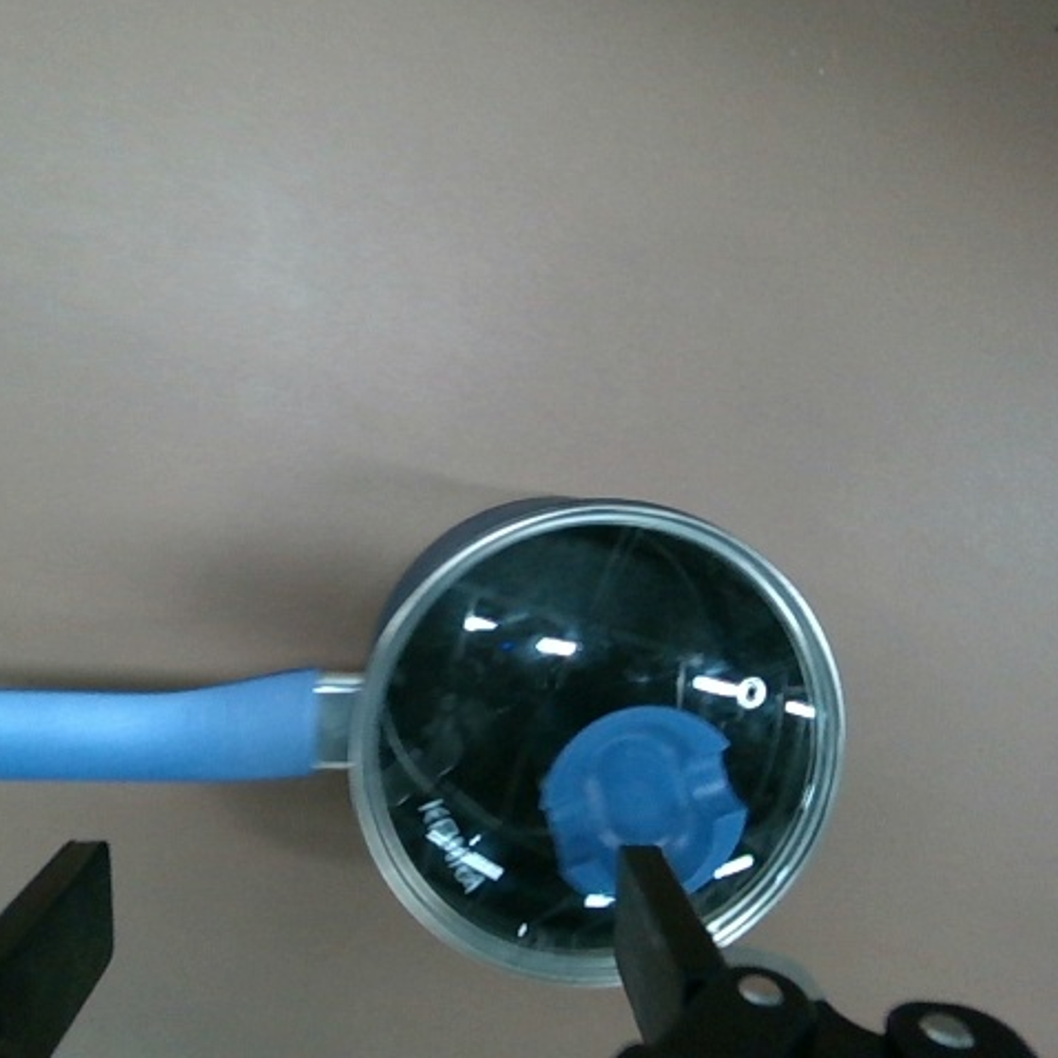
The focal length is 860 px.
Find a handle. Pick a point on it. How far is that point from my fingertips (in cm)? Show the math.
Where the fingertips would meet: at (367, 860), depth ≈ 16.4 cm
Handle: at (240, 731), depth ≈ 28.7 cm
Ahead = object depth − fingertip depth = 28.7 − 16.4 = 12.3 cm
Right of the fingertips ≈ -5.0 cm
Down from the fingertips ≈ 0.3 cm
Straight-line distance = √(ahead² + right² + down²) = √(12.3² + (-5.0)² + 0.3²) = 13.3 cm
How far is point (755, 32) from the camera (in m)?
0.345
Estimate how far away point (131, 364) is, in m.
0.347
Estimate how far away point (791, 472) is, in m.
0.371
